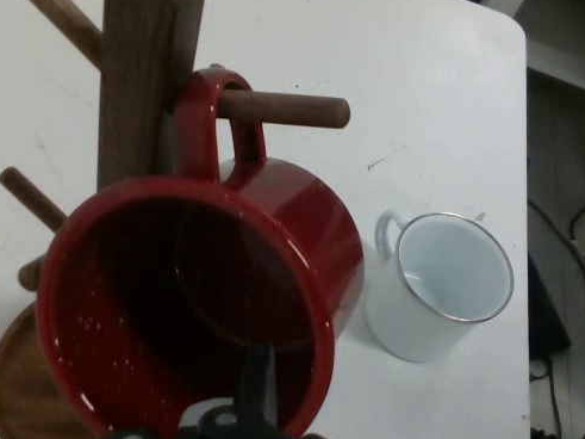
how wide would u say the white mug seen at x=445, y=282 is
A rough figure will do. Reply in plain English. The width of the white mug seen at x=445, y=282 is 9 cm.
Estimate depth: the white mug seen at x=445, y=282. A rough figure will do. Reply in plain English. The white mug seen at x=445, y=282 lies at roughly 53 cm from the camera.
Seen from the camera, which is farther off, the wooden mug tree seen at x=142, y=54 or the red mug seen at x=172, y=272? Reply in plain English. Seen from the camera, of the wooden mug tree seen at x=142, y=54 and the red mug seen at x=172, y=272 the further one is the red mug.
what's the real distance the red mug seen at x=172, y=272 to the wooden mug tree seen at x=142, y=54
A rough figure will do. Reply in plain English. The distance from the red mug seen at x=172, y=272 to the wooden mug tree seen at x=142, y=54 is 10 cm.
